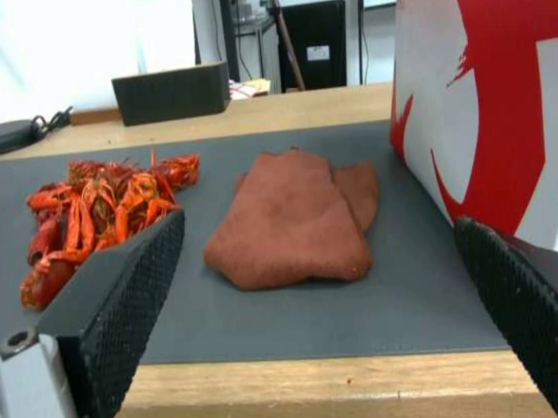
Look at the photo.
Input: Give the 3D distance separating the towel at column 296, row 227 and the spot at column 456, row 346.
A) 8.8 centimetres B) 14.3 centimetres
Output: B
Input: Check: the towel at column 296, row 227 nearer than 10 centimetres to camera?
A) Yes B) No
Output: B
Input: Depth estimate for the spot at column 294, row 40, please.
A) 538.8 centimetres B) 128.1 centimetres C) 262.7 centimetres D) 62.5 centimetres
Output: C
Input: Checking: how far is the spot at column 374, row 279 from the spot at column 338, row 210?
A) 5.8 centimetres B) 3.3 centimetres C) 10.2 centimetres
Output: A
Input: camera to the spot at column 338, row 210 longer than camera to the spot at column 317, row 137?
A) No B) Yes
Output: A
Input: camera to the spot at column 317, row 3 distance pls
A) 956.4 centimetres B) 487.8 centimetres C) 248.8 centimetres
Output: C
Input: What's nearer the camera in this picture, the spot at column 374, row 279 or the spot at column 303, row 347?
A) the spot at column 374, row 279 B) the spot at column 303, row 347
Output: B
